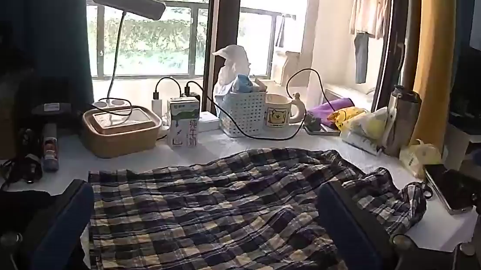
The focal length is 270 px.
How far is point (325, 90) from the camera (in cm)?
244.8
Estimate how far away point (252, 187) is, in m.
0.445
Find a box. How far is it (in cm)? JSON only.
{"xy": [183, 110], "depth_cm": 57.3}
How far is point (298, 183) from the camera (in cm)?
43.4
